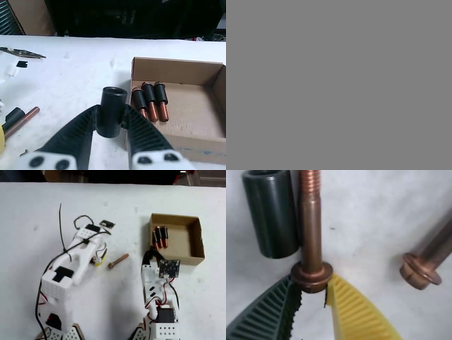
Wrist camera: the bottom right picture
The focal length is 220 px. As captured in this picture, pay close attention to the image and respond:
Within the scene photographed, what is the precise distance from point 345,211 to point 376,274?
0.041 meters

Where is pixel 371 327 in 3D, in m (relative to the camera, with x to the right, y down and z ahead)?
(0.013, 0.029, 0.094)

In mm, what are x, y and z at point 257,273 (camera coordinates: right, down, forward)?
(-44, 10, 118)

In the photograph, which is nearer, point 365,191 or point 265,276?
point 365,191

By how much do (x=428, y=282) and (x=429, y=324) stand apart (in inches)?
2.25

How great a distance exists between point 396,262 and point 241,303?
92 millimetres

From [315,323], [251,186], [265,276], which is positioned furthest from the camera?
[315,323]

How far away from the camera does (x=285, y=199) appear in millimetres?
82

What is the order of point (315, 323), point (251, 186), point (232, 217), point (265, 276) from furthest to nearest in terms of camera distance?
point (315, 323) → point (265, 276) → point (232, 217) → point (251, 186)

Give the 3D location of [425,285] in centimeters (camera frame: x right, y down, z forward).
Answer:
(3.9, 1.4, 10.6)

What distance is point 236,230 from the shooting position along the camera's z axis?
10.2 cm

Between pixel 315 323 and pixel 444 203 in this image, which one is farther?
pixel 315 323

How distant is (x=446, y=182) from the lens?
0.095 m

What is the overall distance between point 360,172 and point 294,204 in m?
0.030

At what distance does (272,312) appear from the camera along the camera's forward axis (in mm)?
94

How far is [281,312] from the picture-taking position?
9.4 cm

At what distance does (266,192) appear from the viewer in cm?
7.8

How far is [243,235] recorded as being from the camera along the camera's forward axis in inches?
4.10

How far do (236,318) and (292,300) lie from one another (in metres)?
0.026

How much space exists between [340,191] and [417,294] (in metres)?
0.077

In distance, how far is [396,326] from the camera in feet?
0.489

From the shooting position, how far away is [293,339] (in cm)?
15.3
